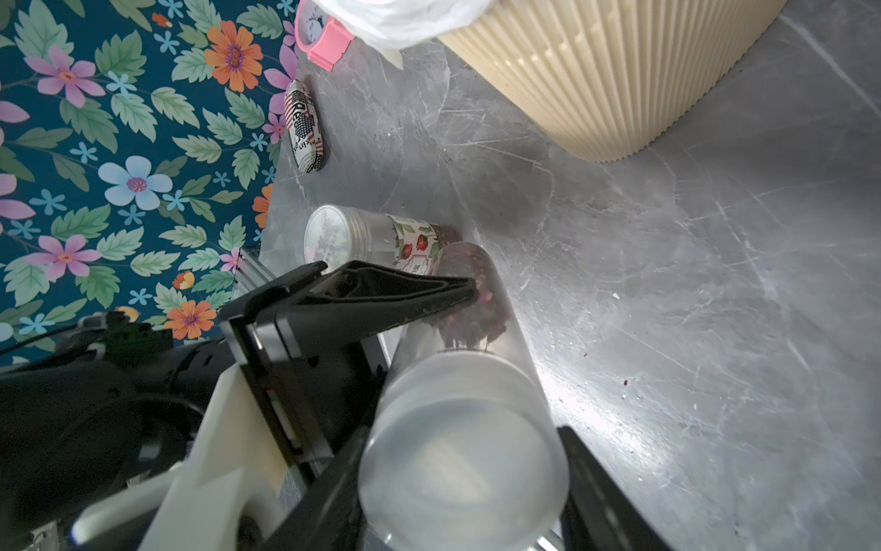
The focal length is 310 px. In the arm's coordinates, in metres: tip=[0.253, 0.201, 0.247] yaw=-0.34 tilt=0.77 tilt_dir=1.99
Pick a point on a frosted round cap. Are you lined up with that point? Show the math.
Frosted round cap: at (328, 234)
Spot straight below the gripper: (456, 444)
Error right in the picture ≈ -0.174 m
Error up in the picture ≈ 0.086 m
Picture right, in the arm's axes = (cos(yaw), sin(yaw)) = (cos(-0.34), sin(-0.34)) = (0.943, -0.333)
Picture up, in the arm's axes = (-sin(yaw), cos(yaw)) = (0.333, 0.943)
Move = error right * picture right + error up * picture up = -0.174 * (0.943, -0.333) + 0.086 * (0.333, 0.943) = (-0.135, 0.139) m
Goal = tip + move = (0.253, 0.201) + (-0.135, 0.139) = (0.118, 0.340) m
Length of the move = sqrt((-0.135)^2 + 0.139^2) = 0.194 m
Lined up (within 0.02 m)? 0.194 >= 0.02, so no
